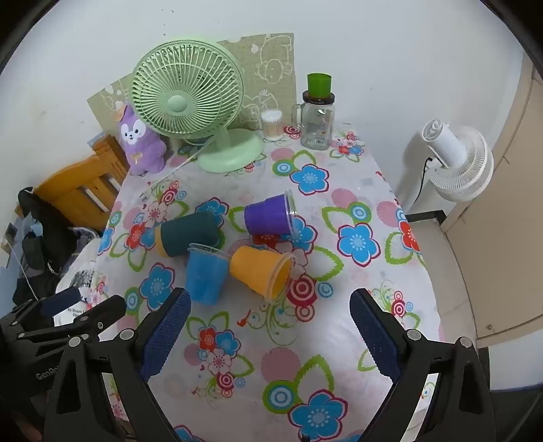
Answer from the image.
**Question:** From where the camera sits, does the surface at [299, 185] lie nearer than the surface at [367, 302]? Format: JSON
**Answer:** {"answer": false}

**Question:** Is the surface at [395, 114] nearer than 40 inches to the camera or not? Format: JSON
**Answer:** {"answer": true}

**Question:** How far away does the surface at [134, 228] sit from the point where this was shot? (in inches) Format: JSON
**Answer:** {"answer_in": 16.8}

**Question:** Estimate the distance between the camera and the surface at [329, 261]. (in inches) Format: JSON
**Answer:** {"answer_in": 13.3}

